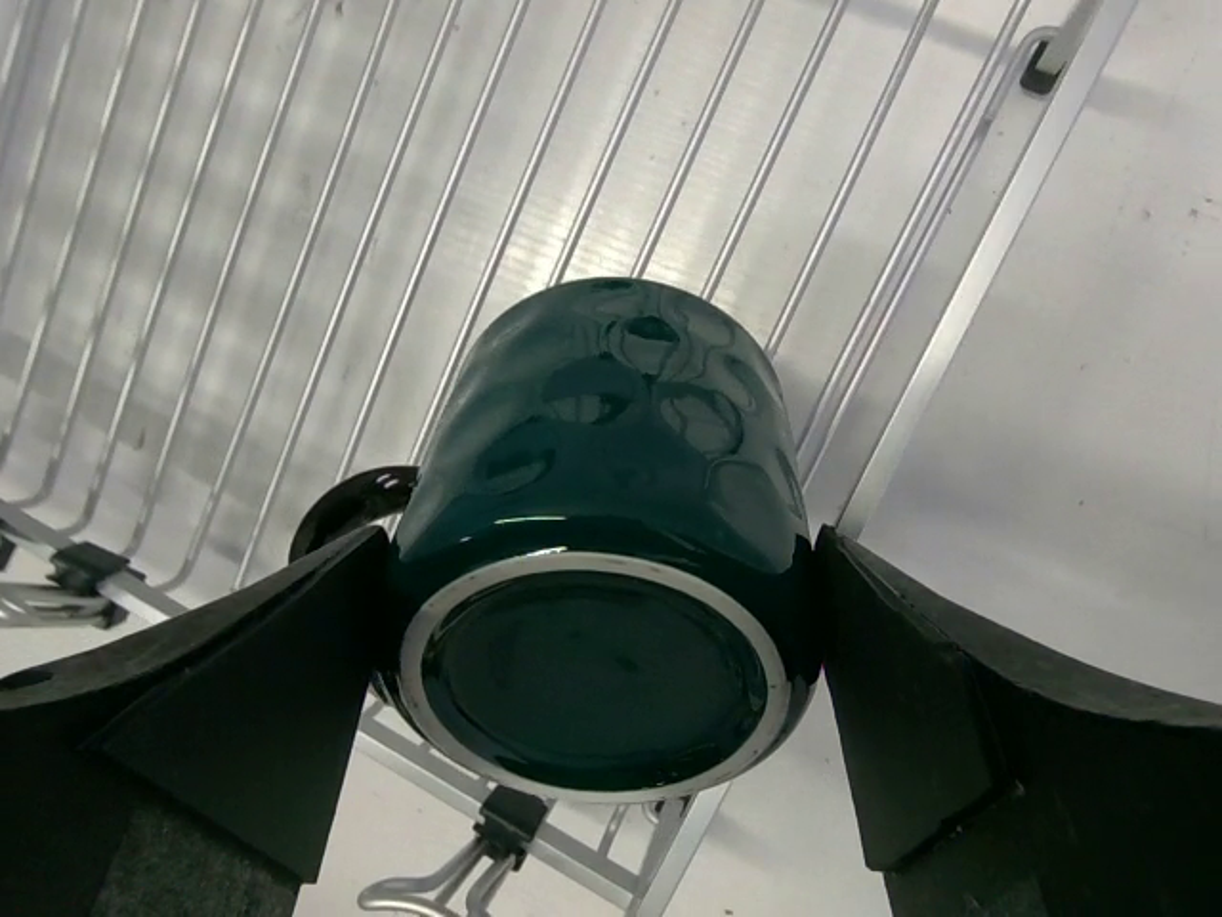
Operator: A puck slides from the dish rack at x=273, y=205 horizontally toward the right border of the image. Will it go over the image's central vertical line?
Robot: yes
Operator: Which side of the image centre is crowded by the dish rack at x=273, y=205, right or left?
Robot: left
